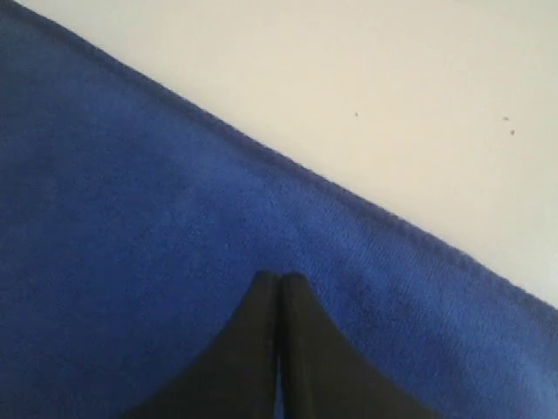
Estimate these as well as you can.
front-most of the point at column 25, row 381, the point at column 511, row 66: the point at column 25, row 381
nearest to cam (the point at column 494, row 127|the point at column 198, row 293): the point at column 198, row 293
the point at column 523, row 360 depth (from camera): 12.9 centimetres
